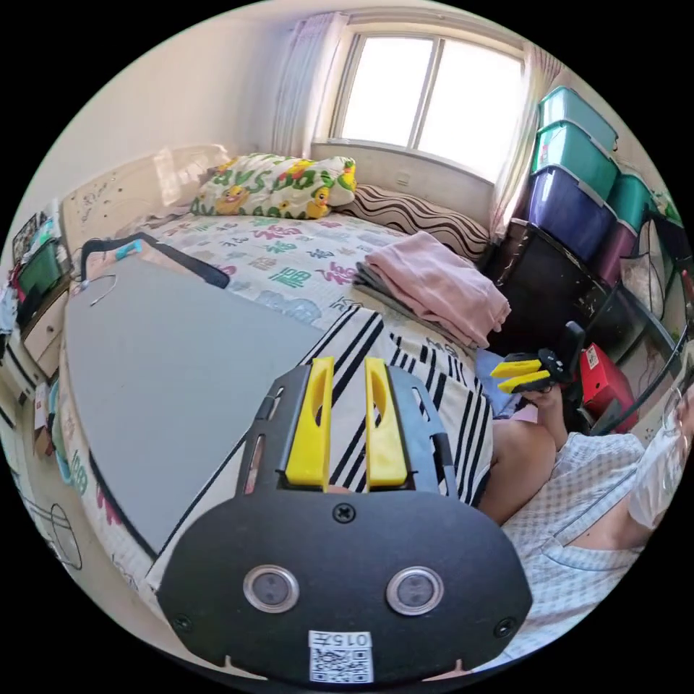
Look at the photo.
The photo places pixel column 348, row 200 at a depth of 1.323 m.
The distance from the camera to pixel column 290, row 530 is 0.041 m.
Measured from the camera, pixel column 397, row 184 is 1.485 m away.
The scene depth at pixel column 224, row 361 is 0.384 m.
